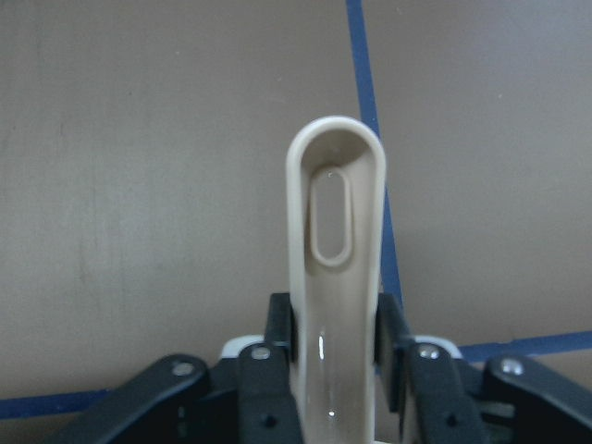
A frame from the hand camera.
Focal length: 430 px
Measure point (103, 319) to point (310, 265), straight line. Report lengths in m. approx. 0.135m
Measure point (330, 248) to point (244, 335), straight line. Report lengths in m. approx. 0.067m
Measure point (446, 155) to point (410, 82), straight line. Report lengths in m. approx. 0.052m
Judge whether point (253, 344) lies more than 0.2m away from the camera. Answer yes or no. no
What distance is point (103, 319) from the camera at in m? approx. 0.231m
